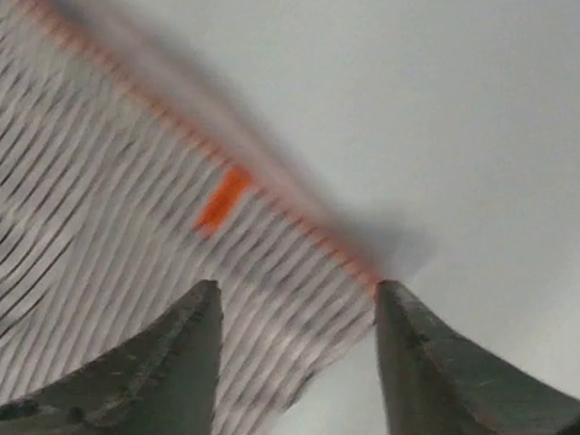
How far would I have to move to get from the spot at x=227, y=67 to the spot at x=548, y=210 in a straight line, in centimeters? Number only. 13.8
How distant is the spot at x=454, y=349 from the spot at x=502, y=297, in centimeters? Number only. 16.1
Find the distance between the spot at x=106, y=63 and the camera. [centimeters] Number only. 26.2
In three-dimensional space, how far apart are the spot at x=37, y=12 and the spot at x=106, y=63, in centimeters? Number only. 3.7
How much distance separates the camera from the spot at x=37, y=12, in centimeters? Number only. 26.5
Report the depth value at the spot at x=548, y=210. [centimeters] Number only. 23.8
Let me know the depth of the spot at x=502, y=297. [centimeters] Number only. 24.9
